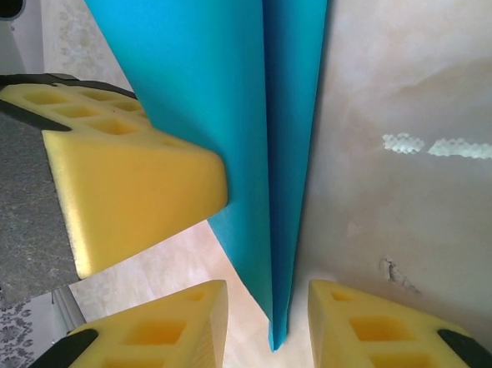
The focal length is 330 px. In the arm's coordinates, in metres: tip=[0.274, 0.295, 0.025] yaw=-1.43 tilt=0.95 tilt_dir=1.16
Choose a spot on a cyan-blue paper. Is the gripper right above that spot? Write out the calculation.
Cyan-blue paper: pixel (184, 30)
Going straight down, the gripper lands at: (307, 282)
Error right in the picture ~ 0.003 m
Error up in the picture ~ 0.067 m
Picture right, in the arm's axes = (cos(yaw), sin(yaw)) = (cos(-1.43), sin(-1.43)) = (0.140, -0.990)
Picture up, in the arm's axes = (-sin(yaw), cos(yaw)) = (0.990, 0.140)
Move = error right * picture right + error up * picture up = 0.003 * (0.140, -0.990) + 0.067 * (0.990, 0.140) = (0.067, 0.006) m
Target = tip + move = (0.274, 0.295) + (0.067, 0.006) = (0.341, 0.301) m
Length of the move = sqrt(0.067**2 + 0.006**2) = 0.067 m
Lined up (within 0.02 m)? 0.067 >= 0.02, so no
